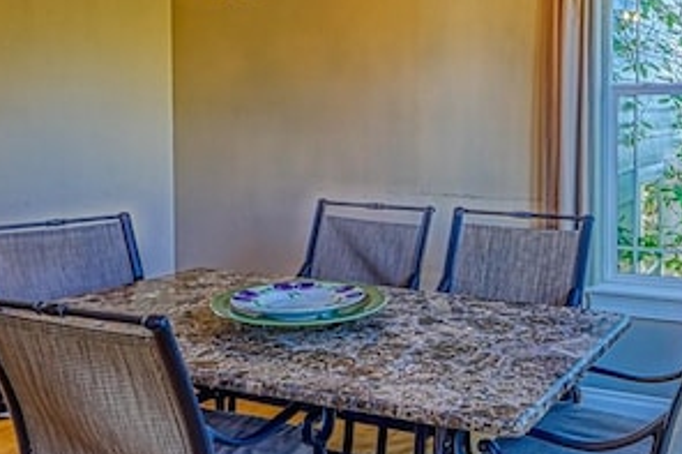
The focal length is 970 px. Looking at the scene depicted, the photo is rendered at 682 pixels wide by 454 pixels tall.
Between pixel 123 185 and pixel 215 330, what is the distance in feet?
8.33

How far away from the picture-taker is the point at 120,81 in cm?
491

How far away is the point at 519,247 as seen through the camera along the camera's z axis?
322 centimetres

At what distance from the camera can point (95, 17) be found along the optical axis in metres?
4.78

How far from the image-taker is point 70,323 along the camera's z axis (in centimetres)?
188

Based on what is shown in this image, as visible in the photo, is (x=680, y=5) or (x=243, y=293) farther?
(x=680, y=5)

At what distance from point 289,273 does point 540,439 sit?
285 centimetres

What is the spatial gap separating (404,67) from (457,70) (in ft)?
0.90

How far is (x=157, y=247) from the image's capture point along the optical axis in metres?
5.16

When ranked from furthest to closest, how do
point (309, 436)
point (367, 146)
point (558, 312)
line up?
point (367, 146), point (558, 312), point (309, 436)

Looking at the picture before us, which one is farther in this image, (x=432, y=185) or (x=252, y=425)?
(x=432, y=185)

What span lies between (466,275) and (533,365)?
1106 millimetres

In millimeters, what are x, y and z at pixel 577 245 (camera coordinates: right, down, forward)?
(775, 59, 3110)

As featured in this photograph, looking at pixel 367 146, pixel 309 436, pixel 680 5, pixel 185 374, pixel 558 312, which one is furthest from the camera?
pixel 367 146

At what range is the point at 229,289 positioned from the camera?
126 inches

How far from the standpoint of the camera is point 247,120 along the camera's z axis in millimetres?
4957

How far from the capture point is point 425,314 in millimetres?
2745

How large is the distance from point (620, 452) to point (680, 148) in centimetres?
200

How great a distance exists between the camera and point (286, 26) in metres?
4.81

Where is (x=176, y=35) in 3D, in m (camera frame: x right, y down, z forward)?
(-0.83, -0.97, 5.18)

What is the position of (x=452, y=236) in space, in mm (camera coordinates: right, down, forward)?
(400, 33, 3427)

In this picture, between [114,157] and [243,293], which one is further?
[114,157]

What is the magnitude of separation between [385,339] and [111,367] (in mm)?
811
